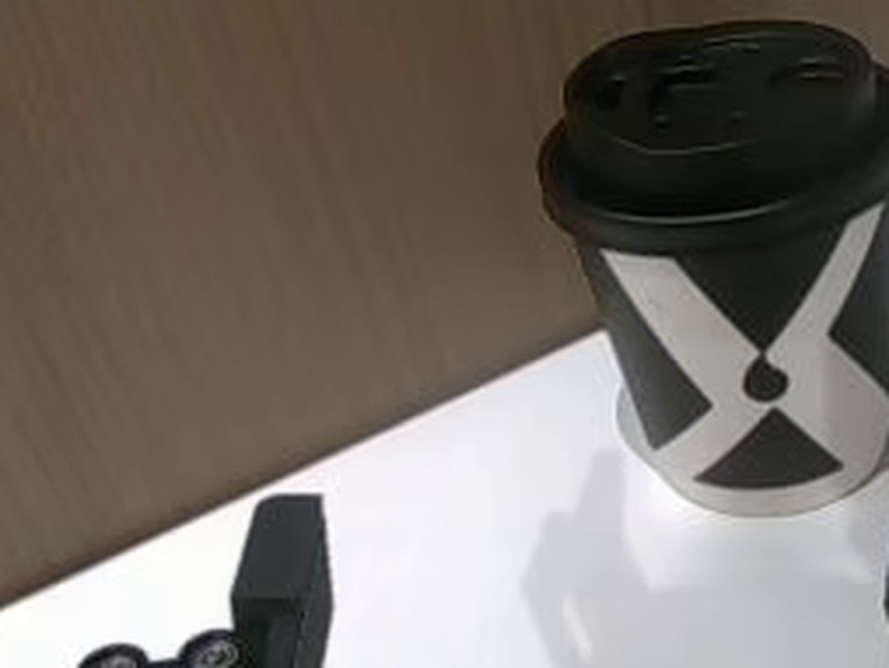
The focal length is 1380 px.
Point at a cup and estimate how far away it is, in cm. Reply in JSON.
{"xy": [750, 288], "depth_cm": 30.1}
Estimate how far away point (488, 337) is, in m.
0.424
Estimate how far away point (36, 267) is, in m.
0.354
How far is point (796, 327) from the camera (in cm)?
30.8
